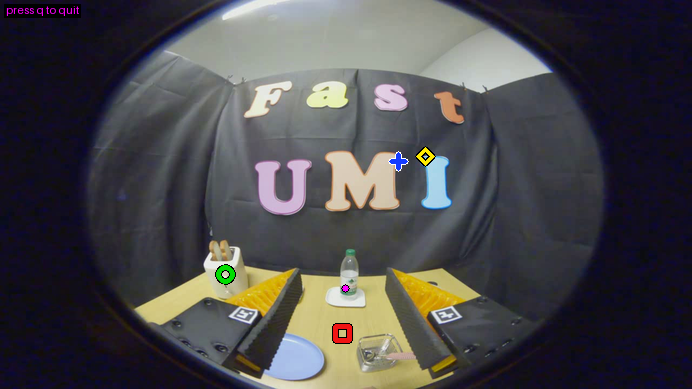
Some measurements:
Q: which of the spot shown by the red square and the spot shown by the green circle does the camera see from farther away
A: The spot shown by the green circle, by depth.
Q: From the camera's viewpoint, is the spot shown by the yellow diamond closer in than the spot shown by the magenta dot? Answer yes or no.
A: no
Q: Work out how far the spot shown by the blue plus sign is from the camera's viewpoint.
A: Roughly 32.6 inches from the viewpoint.
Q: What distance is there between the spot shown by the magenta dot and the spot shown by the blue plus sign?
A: About 26.9 inches.
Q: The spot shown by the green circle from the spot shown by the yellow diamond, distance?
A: Best guess: 40.3 inches.
